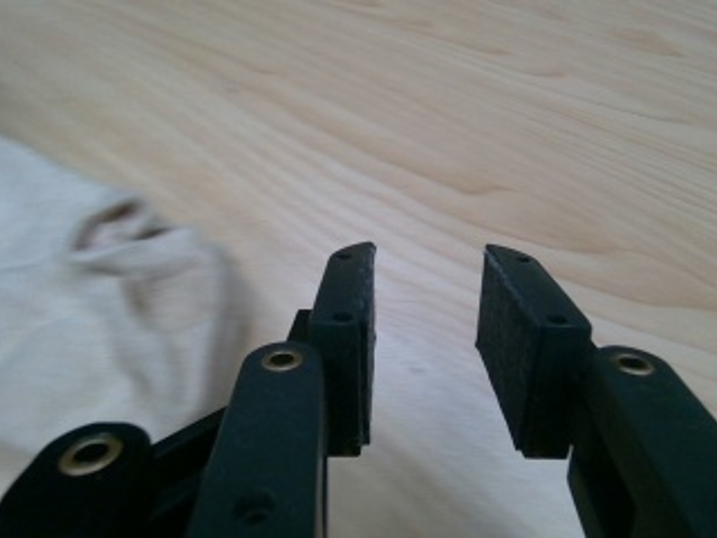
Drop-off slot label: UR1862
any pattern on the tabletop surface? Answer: Yes, it has a light wood-grain pattern of wavy lines.
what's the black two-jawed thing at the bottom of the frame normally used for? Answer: Gripping and picking up objects
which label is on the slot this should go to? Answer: UR1862
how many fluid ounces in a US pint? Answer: 16 fluid ounces
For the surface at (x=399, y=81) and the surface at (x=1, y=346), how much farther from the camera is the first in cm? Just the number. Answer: 9.6
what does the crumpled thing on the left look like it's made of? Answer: It looks like soft, pale fabric.
